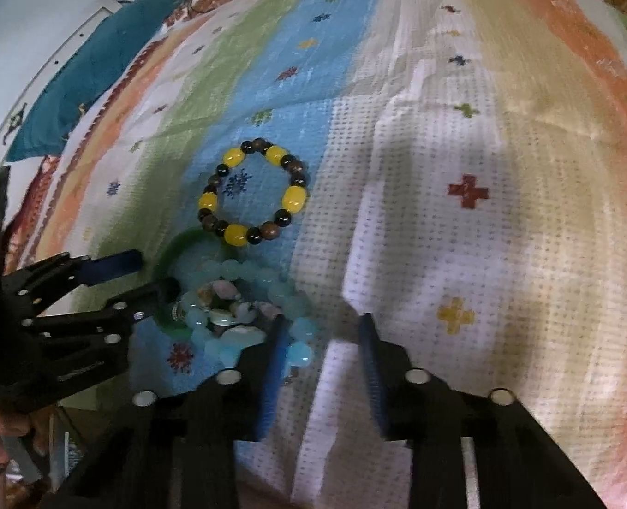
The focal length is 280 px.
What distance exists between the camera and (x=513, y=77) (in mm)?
131

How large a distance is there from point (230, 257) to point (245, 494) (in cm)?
13.5

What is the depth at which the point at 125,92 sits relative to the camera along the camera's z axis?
39.6 cm

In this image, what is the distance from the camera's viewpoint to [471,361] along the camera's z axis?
9.7 cm

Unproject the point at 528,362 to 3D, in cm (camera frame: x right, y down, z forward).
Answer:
(8.9, 4.5, 8.7)

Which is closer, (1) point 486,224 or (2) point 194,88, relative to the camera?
(1) point 486,224

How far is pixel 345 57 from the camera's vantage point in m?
0.191

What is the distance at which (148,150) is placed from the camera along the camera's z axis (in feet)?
0.824

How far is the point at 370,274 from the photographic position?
12.6cm

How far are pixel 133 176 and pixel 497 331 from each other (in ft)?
1.060

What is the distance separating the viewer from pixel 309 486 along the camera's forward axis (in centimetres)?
10.2

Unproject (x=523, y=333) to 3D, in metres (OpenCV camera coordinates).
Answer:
(0.088, 0.033, 0.092)

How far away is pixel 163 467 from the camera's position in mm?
49

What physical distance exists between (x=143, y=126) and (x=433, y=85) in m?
0.323

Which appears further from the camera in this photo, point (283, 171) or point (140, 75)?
point (140, 75)

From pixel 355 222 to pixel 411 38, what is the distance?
180 millimetres

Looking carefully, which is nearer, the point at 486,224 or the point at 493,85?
the point at 486,224

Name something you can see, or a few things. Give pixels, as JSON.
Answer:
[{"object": "green bangle", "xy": [176, 241]}, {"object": "teal fabric", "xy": [97, 70]}]
